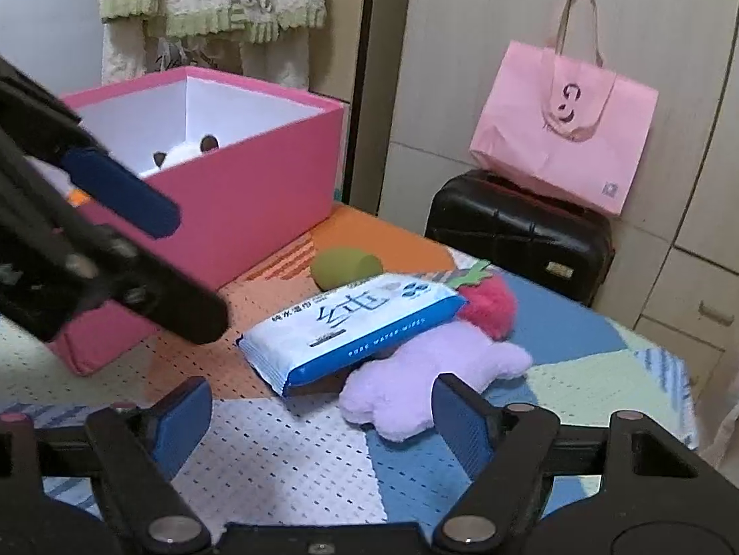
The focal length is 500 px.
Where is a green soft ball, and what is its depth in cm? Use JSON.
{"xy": [337, 266], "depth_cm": 36.0}
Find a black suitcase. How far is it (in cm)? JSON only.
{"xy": [556, 245], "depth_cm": 82.0}
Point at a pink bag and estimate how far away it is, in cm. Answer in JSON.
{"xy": [564, 127], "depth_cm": 81.9}
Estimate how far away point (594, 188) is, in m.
0.80
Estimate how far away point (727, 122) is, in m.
0.71
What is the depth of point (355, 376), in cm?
27.2
